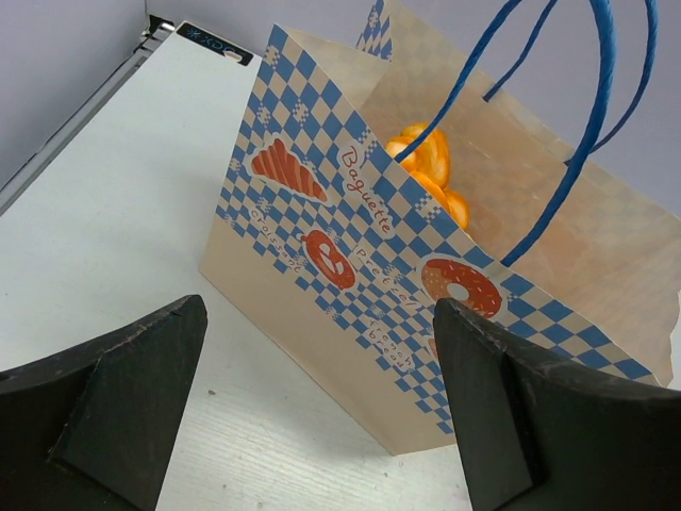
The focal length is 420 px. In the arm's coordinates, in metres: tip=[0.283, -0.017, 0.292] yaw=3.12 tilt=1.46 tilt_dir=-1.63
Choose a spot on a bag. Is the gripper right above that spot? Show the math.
Bag: at (332, 249)
Where the gripper would land: (211, 436)
Gap right in the image: about 0.044 m
Gap up in the image: about 0.098 m
Image right, in the arm's axes = (cos(yaw), sin(yaw)) = (cos(3.12), sin(3.12)) = (-1.000, 0.022)
Image up, in the arm's axes = (-sin(yaw), cos(yaw)) = (-0.022, -1.000)
Move = gap right * image right + gap up * image up = 0.044 * (-1.000, 0.022) + 0.098 * (-0.022, -1.000) = (-0.046, -0.097) m
New position = tip + move = (0.283, -0.017) + (-0.046, -0.097) = (0.237, -0.114) m
Length of the move = sqrt((-0.046)^2 + (-0.097)^2) = 0.107 m
Lined up (within 0.02 m)? 0.107 >= 0.02, so no
